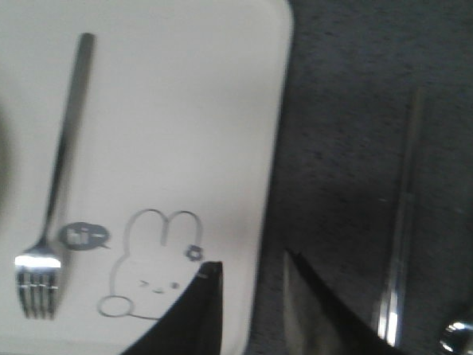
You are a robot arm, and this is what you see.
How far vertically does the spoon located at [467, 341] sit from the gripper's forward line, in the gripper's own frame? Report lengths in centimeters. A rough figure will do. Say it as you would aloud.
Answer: Twelve centimetres down
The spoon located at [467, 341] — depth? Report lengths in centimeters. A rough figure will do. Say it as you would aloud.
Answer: Twenty-six centimetres
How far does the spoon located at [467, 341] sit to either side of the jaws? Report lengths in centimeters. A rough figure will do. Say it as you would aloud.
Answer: Fourteen centimetres right
